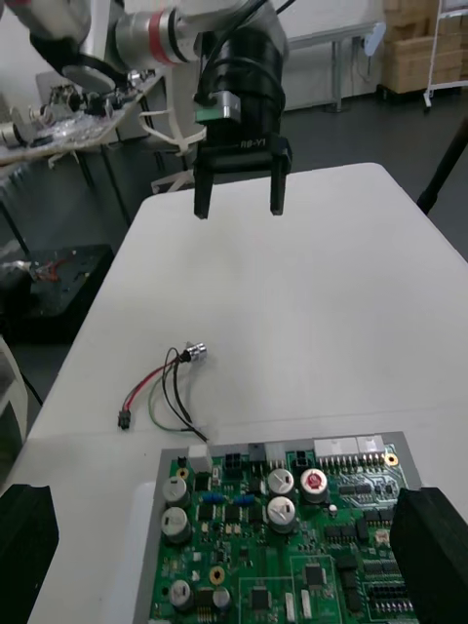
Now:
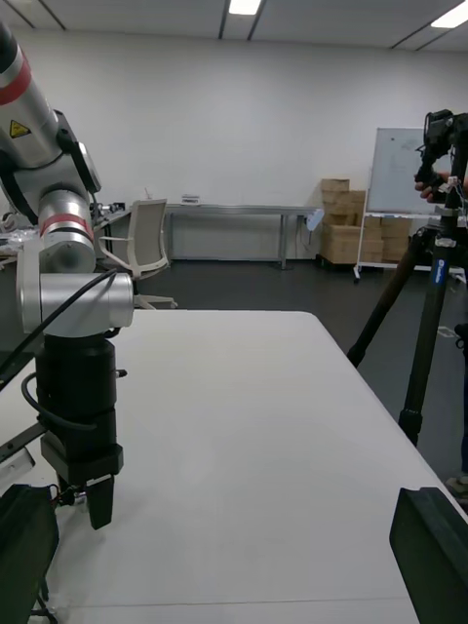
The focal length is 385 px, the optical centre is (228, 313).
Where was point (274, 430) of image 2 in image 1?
[348, 285]
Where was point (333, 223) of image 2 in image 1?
[398, 39]
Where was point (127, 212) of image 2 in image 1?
[158, 77]
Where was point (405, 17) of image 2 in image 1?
out of view
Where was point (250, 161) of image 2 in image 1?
out of view
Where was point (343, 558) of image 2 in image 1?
[416, 380]
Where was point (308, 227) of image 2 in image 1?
[366, 51]
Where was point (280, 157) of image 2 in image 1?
out of view
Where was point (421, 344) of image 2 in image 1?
out of view
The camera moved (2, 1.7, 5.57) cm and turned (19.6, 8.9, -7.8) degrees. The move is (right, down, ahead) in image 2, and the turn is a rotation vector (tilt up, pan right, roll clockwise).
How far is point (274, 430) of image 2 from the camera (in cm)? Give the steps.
Same point in image 1: (348, 285)
Lens distortion: small
Corrected for the turn = (348, 285) rotated by (-19.6, -8.9, 7.8) degrees = (282, 431)
Shift in x = 282 - 274 = 8 px, too small to triangulate
Depth by eye ≈ 63.0 cm
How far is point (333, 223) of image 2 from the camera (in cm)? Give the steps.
Same point in image 1: (398, 39)
Lens distortion: small
Corrected for the turn = (398, 39) rotated by (-19.6, -8.9, 7.8) degrees = (332, 228)
Shift in y = 228 - 223 = 5 px, too small to triangulate
Depth by eye ≈ 507.7 cm
